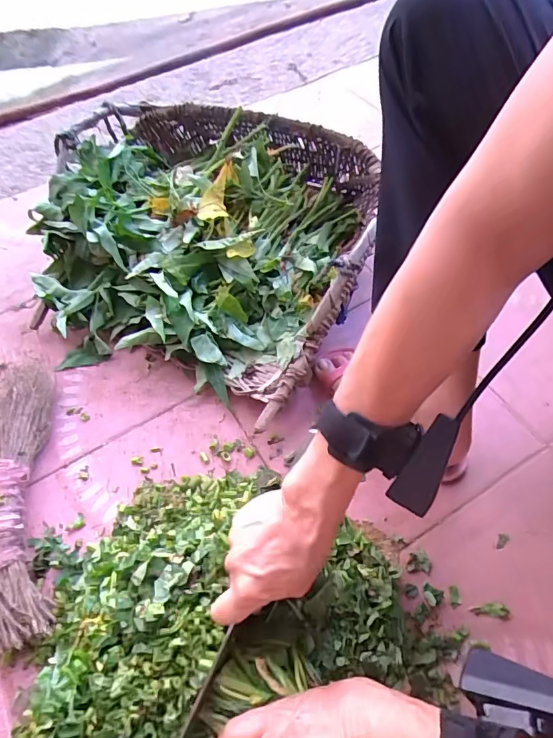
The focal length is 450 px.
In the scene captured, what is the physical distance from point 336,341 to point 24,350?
46.5 cm

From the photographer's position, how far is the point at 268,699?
13.30 inches

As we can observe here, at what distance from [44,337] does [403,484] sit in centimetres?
58.8

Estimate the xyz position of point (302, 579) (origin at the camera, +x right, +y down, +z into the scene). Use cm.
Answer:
(1.9, 15.2, 32.9)

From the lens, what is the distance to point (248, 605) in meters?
0.330

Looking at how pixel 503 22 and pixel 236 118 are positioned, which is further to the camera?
pixel 236 118

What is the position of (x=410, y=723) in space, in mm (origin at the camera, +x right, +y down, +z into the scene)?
(79, 208, 267)

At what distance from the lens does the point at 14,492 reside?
516mm

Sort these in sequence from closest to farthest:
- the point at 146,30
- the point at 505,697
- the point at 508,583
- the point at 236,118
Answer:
the point at 505,697, the point at 508,583, the point at 236,118, the point at 146,30

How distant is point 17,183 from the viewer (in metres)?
0.934

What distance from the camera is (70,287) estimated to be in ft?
2.191

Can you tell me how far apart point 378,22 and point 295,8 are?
30.7 centimetres

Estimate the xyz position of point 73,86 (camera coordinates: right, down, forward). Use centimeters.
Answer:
(-58.3, -80.9, 130.2)

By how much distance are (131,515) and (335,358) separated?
1.040 ft

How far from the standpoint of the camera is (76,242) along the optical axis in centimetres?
63.9

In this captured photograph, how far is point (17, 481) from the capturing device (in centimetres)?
52.6

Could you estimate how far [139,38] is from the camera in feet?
4.606

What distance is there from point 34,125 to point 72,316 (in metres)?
0.720

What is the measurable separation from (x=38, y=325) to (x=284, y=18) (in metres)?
1.421

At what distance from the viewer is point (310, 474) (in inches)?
12.65

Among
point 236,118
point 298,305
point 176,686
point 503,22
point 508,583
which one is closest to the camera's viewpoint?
point 503,22

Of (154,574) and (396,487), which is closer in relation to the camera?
(396,487)

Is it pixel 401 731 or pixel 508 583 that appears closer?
pixel 401 731
